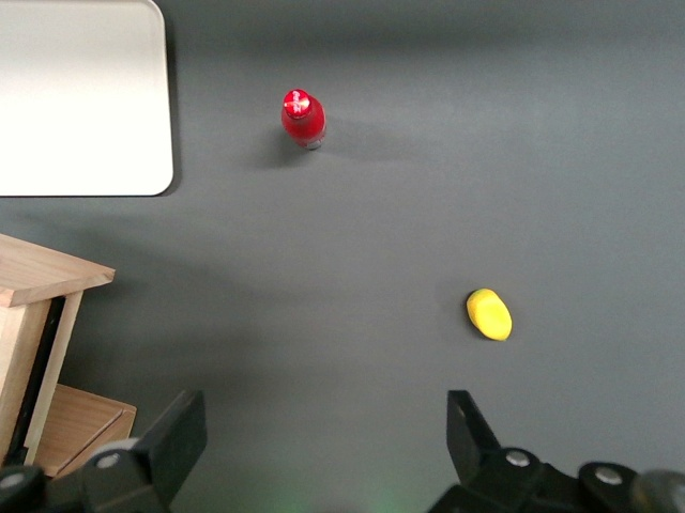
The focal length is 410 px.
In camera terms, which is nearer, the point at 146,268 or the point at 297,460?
the point at 146,268

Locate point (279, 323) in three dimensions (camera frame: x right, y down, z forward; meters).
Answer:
(-0.104, 0.102, 0.636)

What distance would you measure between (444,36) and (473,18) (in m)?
0.049

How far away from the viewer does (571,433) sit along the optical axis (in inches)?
26.76

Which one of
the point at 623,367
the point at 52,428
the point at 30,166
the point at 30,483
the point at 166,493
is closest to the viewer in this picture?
the point at 30,483

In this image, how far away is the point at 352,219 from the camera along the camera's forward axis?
62.0 centimetres

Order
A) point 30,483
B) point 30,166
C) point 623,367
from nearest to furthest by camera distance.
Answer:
point 30,483 < point 30,166 < point 623,367

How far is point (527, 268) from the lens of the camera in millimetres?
641

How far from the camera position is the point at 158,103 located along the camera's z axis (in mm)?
587

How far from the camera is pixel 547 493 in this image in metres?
0.089

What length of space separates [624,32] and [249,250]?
2.102 ft

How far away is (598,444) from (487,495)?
773 millimetres

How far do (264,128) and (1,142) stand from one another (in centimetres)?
37.6

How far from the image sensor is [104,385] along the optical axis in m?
0.638

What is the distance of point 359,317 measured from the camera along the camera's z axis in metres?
0.640

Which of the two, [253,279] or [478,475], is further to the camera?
[253,279]

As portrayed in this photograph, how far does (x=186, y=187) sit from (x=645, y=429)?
83.7 centimetres

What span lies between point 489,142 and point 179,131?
0.456 metres

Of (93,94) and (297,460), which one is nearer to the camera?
(93,94)

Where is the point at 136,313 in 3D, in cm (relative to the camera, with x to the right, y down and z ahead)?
(-32.2, 8.7, 62.5)

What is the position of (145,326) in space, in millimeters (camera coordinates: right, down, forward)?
(-310, 107, 628)

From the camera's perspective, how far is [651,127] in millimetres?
620

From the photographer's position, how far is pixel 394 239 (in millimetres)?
627
